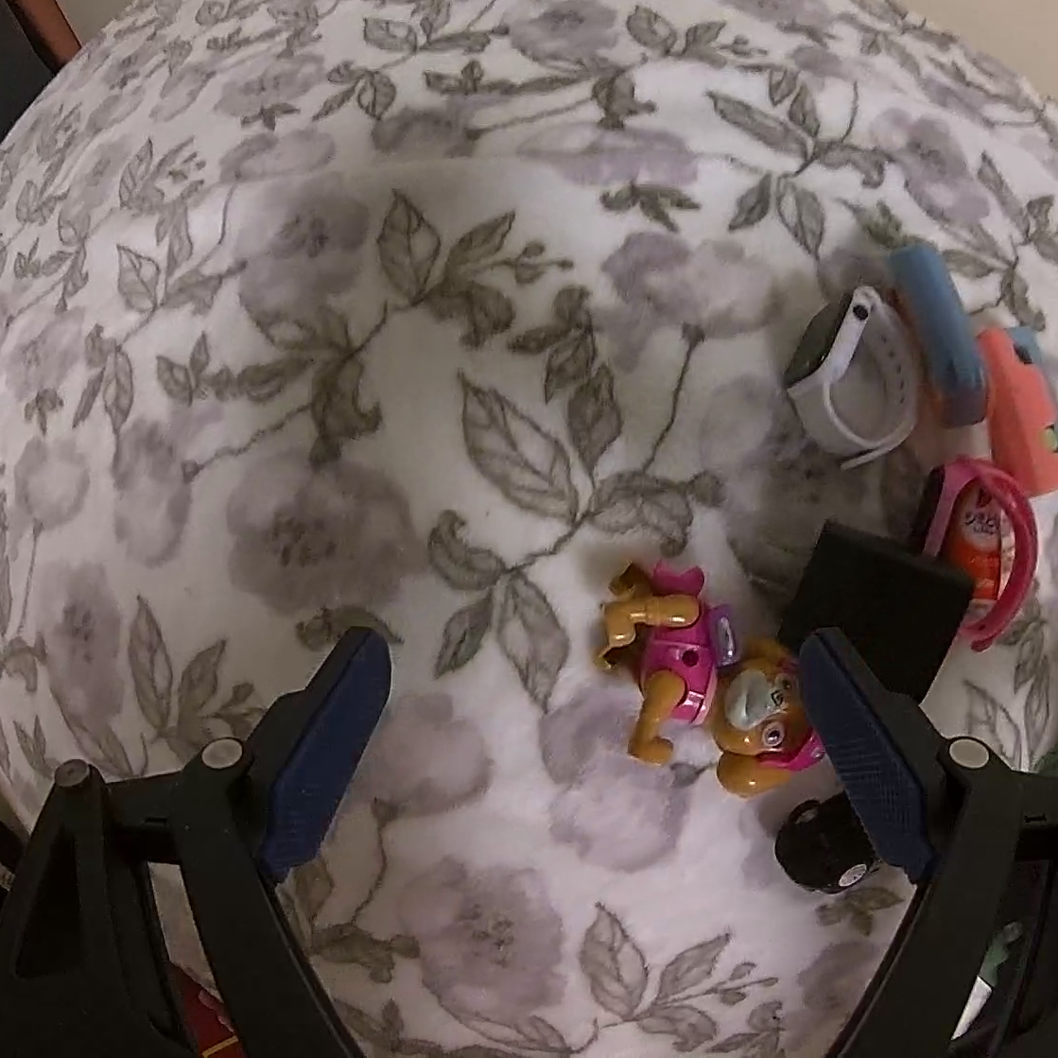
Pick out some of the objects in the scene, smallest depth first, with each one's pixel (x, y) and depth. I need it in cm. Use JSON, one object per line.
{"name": "black round object", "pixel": [821, 845], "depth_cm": 14.2}
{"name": "black box", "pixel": [903, 610], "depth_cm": 14.4}
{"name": "toy dog figure", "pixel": [685, 657], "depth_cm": 15.8}
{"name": "pink smartwatch", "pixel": [945, 484], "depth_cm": 16.3}
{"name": "white smartwatch", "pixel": [851, 377], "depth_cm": 20.0}

